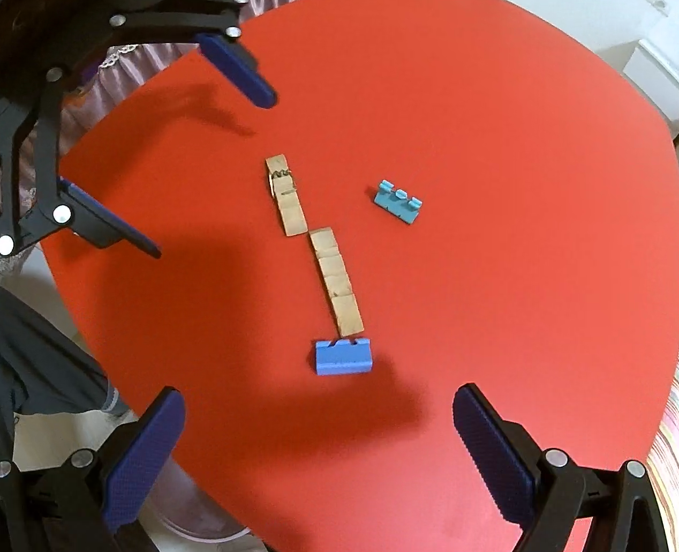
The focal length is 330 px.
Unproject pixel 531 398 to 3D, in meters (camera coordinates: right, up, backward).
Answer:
(0.105, -0.063, -0.148)

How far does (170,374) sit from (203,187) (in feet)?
0.375

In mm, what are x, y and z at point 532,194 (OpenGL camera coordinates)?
(134, 58, -196)

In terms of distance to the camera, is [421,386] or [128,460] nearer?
[128,460]

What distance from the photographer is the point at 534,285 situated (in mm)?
171

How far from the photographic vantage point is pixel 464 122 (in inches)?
8.61

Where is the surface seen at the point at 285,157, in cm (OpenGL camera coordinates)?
(-3.3, 7.6, -19.9)

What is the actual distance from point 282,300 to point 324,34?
27.5cm

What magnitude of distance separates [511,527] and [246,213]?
9.17 inches

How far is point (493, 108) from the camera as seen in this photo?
22.9cm

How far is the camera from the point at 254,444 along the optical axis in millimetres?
137

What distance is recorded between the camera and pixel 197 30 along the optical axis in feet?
0.397

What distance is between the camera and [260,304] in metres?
0.163

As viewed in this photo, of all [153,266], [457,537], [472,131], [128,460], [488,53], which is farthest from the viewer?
[488,53]

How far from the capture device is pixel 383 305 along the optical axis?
0.165 metres

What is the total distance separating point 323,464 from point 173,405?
3.09 inches

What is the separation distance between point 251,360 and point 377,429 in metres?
0.069

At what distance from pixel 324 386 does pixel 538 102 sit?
1.023ft

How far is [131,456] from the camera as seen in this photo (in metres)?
0.063

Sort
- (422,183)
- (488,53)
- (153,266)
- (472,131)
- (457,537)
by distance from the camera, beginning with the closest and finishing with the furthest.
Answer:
1. (457,537)
2. (153,266)
3. (422,183)
4. (472,131)
5. (488,53)

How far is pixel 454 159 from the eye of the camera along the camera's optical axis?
203 millimetres

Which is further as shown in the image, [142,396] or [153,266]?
[153,266]

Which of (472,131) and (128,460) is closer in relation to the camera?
(128,460)
